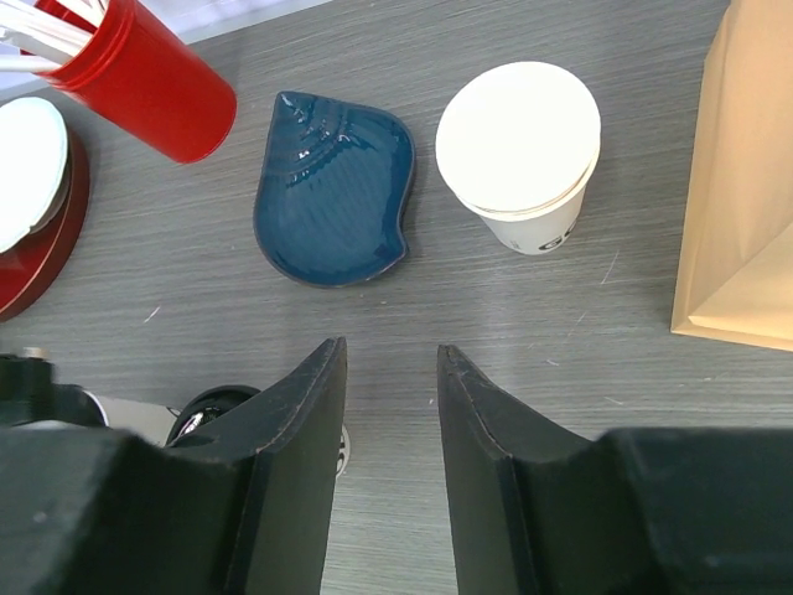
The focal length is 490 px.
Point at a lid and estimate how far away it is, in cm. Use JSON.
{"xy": [518, 133], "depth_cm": 26.7}
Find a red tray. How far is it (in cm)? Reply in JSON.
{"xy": [37, 259], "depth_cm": 55.4}
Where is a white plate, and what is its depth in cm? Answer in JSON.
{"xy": [34, 141], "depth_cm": 59.2}
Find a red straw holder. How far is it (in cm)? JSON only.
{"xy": [136, 74], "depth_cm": 41.8}
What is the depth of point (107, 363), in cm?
50.4
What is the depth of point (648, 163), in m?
0.359
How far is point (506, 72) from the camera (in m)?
0.275
